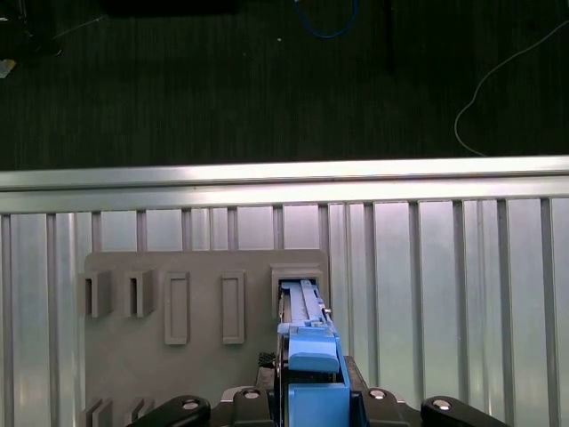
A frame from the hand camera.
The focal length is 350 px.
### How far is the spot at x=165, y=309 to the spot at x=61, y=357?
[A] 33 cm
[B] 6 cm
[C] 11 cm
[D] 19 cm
C

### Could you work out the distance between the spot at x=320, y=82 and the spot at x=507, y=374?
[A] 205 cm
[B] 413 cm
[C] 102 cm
C

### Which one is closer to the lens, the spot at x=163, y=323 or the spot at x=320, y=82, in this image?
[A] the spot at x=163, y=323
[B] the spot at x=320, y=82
A

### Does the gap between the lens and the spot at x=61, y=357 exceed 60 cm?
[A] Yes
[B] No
B

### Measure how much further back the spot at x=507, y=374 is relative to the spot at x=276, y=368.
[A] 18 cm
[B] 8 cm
A

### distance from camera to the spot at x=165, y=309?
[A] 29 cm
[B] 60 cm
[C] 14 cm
A

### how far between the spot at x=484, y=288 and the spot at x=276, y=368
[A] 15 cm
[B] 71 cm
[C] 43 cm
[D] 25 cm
D

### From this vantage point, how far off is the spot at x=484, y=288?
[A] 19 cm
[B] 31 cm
B

